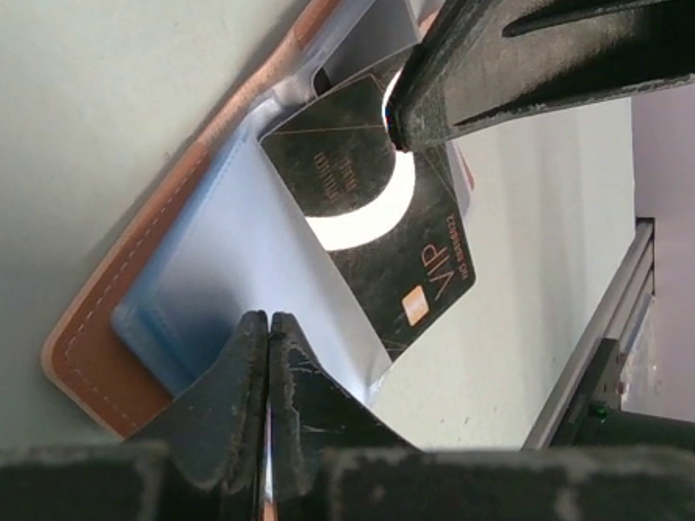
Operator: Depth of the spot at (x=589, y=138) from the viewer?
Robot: Somewhere near 45 cm.
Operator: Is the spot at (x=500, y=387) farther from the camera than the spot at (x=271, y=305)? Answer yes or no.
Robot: Yes.
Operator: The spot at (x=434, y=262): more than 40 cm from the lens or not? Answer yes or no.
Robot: No.
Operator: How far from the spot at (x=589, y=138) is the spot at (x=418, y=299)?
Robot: About 29 cm.
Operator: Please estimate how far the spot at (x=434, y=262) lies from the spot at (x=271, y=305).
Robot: Around 7 cm.
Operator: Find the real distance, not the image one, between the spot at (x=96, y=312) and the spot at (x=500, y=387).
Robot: ~24 cm
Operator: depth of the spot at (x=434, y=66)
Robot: The camera is 17 cm from the spot at (x=434, y=66).
